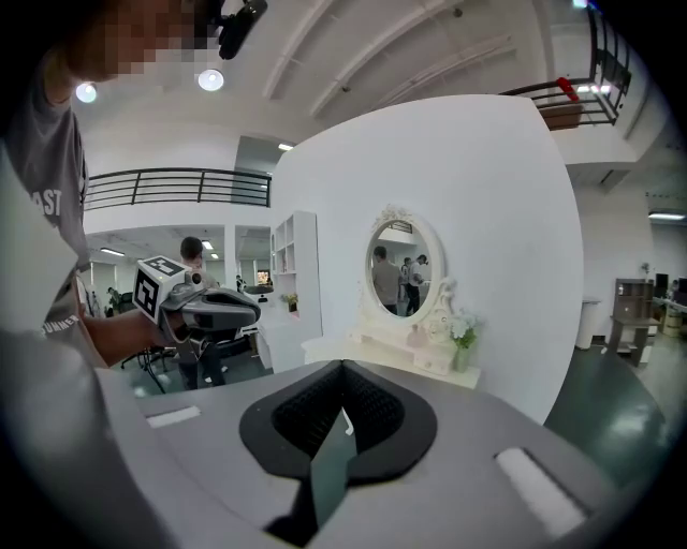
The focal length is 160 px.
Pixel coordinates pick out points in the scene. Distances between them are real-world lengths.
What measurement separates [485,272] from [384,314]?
62.0 centimetres

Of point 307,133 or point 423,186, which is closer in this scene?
point 423,186

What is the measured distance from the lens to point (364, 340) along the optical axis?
39.61 inches

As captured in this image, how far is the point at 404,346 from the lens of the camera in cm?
79.4

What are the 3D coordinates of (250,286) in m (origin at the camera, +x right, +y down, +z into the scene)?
(-1.640, 0.183, 2.629)

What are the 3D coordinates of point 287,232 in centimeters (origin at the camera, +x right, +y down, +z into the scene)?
(-63.6, -49.9, 173.3)

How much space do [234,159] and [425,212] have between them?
4.59 metres

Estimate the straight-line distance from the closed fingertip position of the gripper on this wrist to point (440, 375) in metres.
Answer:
0.79

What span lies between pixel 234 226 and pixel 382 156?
3.14m

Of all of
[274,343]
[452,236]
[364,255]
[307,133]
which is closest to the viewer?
[452,236]

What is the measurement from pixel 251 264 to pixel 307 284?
407.5 cm

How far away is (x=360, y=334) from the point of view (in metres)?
1.04

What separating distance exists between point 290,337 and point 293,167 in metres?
2.44

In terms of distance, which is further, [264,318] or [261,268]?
[261,268]

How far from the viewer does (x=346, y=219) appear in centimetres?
131.2

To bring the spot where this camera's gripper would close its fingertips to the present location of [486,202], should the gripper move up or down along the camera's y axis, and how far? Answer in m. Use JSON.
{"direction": "up", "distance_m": 0.386}

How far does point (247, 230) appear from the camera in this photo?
131.40 inches

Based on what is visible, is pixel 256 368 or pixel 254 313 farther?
pixel 256 368

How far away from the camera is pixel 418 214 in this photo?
0.80m

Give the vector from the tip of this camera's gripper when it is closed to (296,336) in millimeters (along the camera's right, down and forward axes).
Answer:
(-474, 560, 1467)

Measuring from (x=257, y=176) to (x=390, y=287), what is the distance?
407.7 centimetres

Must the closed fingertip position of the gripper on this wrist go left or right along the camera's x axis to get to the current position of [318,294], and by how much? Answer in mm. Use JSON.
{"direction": "left", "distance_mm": 267}

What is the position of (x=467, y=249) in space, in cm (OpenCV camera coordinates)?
(57.5, -12.7, 64.4)

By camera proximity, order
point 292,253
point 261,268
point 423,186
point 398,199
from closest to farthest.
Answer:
point 423,186 < point 398,199 < point 292,253 < point 261,268

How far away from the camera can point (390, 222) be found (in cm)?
93.1

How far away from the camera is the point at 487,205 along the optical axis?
0.55 meters

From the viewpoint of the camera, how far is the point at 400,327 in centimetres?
91.3
